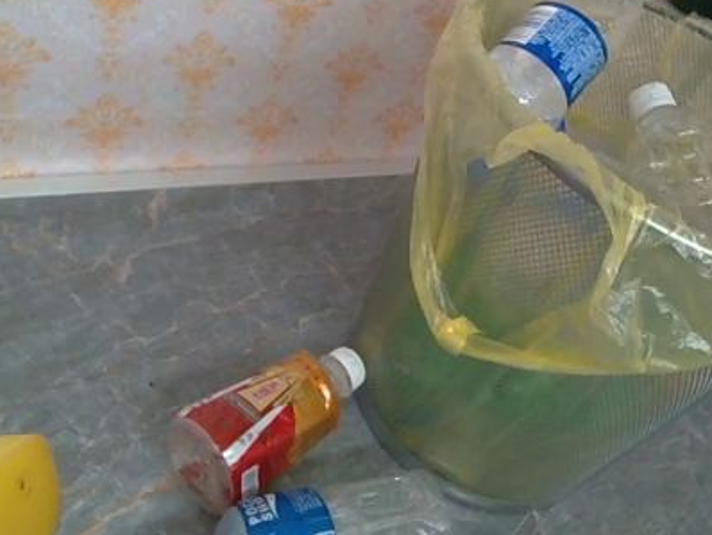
What's the range from the camera to the yellow-lined bin at (593, 394)? In meters, please. Roughly is fine.

0.37 m.

What's the range from the camera to the spot at pixel (503, 296)? In meters, please. Roughly is fine.

0.34 m.

What's the range from the camera to the spot at pixel (188, 199)? In meters, please. Roughly is fine.

0.60 m.

What's the range from the camera to the spot at pixel (575, 247)? In meters, please. Roughly is fine.

0.29 m.

